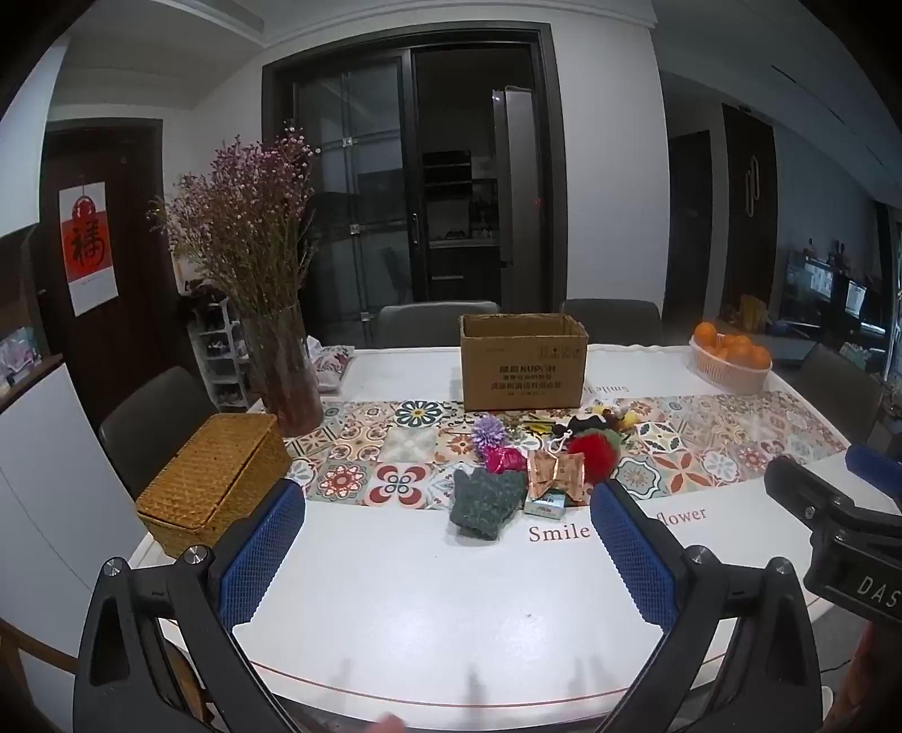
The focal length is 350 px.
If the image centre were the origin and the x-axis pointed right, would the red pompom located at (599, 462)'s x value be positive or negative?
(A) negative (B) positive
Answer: B
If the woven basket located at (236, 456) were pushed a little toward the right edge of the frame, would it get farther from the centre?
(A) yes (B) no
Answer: B
